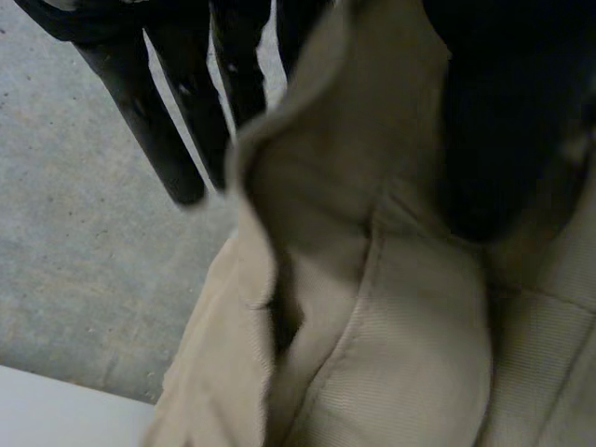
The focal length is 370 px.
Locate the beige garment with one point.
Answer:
[391,325]

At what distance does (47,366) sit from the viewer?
40.1cm

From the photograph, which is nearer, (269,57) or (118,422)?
(118,422)

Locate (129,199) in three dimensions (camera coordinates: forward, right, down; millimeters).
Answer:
(422, -196, -31)

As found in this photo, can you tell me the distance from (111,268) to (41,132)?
0.542 feet

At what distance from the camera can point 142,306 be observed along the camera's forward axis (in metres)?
0.431

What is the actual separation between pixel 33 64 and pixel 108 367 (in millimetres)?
345

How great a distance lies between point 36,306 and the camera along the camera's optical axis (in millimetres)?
397

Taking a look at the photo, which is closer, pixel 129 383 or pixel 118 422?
pixel 118 422

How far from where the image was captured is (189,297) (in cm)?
44.7

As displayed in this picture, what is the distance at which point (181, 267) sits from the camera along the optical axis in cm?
44.2

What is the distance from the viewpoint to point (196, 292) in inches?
17.73

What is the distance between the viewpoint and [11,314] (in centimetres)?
39.0

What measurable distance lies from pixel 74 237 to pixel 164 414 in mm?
242

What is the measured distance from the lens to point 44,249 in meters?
0.397

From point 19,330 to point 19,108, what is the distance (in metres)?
0.239

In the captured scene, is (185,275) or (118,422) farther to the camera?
(185,275)

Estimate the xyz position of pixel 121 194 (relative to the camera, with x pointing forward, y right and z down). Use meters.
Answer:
(0.419, -0.204, -0.037)
